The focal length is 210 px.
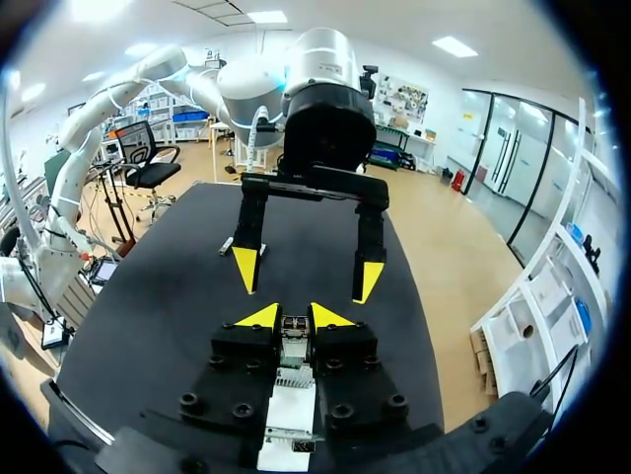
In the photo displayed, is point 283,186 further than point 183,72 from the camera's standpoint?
No

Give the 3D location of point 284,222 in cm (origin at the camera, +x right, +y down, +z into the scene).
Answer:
(-4.7, -1.9, 54.4)

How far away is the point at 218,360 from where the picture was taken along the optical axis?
0.215 feet

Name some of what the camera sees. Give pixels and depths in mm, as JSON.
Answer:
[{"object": "module", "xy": [293, 335], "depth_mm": 97}]

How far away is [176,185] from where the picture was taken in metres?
2.177

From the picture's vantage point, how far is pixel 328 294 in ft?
1.242

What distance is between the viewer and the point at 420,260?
156.6 centimetres

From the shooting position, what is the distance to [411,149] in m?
3.440

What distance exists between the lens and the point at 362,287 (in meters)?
0.166

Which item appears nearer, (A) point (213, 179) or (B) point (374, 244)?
(B) point (374, 244)

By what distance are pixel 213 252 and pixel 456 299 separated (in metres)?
1.690

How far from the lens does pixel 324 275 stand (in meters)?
0.417

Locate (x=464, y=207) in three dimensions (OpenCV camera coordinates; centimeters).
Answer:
(261.9, -35.6, 259.2)

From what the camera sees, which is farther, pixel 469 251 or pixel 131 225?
pixel 469 251

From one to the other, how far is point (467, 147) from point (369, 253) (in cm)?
455.1

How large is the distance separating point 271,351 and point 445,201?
3.379 metres

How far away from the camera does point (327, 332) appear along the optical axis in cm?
8.1

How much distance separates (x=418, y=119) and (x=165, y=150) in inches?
159.54
